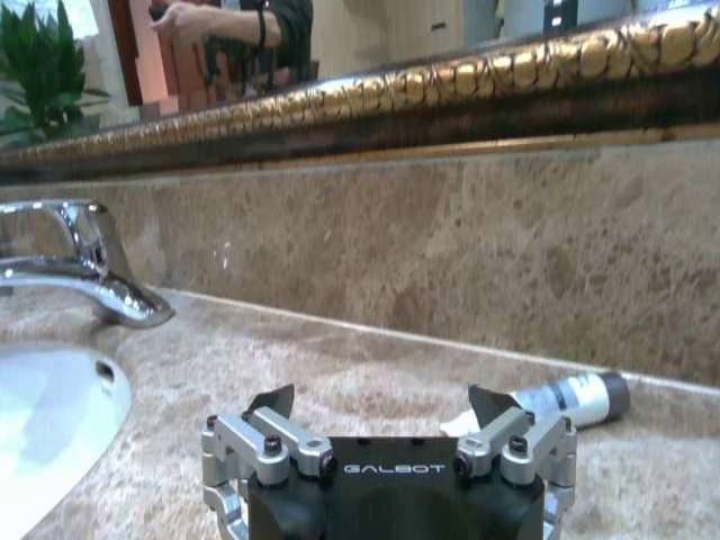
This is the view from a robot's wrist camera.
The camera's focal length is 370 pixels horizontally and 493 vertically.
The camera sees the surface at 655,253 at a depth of 242 mm.
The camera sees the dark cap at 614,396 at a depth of 224 mm.
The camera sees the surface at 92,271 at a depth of 432 mm.
